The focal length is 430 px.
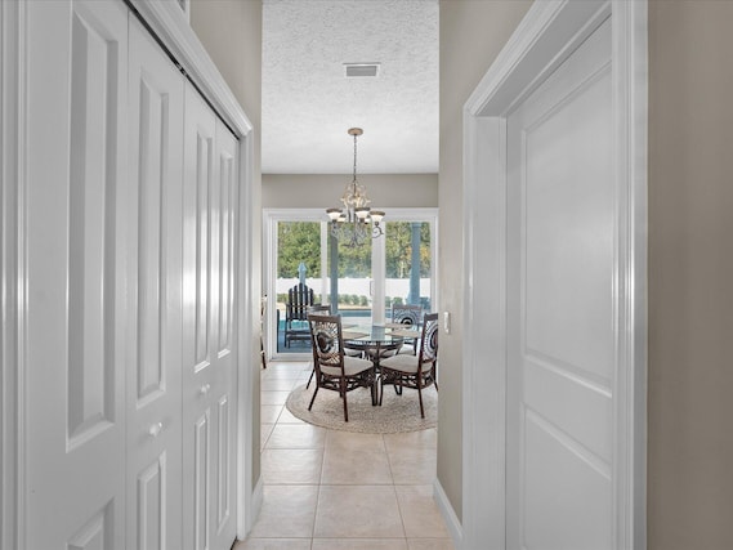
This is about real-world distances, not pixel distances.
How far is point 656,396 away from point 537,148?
108 centimetres

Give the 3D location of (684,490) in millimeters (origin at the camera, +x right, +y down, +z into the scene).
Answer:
(547, 370, 761)

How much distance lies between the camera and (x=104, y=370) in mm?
999

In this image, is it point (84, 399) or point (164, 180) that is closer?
point (84, 399)

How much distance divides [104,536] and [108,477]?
0.48 feet

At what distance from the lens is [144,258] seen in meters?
1.19

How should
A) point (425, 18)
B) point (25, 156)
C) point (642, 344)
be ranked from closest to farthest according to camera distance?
point (25, 156) < point (642, 344) < point (425, 18)

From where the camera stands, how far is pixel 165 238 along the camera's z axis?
131cm

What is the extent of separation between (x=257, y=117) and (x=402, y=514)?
2.34m

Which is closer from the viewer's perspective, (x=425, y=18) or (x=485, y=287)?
(x=485, y=287)

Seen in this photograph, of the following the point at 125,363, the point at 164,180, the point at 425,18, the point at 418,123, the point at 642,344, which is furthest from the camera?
the point at 418,123

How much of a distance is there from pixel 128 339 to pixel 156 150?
55cm

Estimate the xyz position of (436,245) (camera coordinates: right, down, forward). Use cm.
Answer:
(108, -46, 681)

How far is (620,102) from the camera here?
2.93ft

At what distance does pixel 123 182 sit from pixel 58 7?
0.40 metres

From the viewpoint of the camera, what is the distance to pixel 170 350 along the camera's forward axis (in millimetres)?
1353

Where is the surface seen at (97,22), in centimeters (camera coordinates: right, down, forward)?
(-59, -55, 93)

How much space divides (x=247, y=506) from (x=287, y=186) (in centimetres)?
523

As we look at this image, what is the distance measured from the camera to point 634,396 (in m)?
0.86

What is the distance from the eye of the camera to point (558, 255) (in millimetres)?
1481

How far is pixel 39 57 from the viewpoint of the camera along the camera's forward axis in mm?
720

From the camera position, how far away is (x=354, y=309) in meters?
6.87
